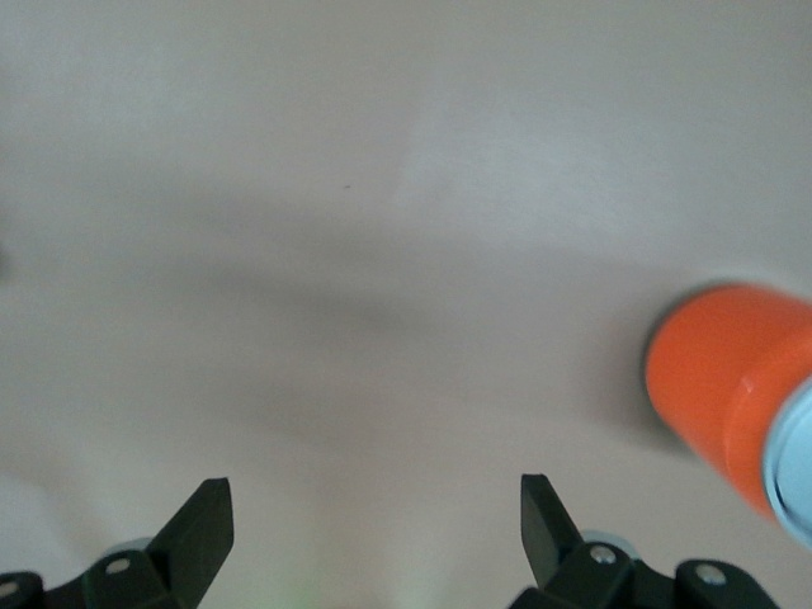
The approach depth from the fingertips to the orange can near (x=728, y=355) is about 9 inches.
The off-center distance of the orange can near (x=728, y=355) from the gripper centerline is 11 inches right.
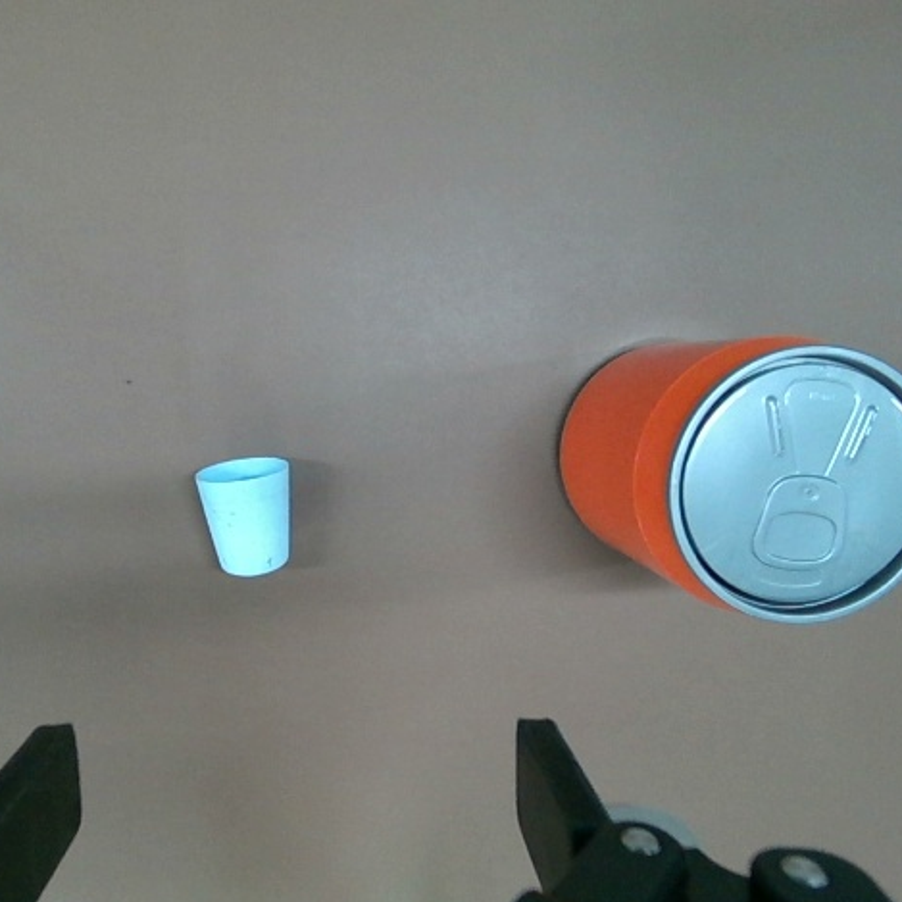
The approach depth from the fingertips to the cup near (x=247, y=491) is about 16 inches.
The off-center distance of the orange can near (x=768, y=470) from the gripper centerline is 10 inches right.
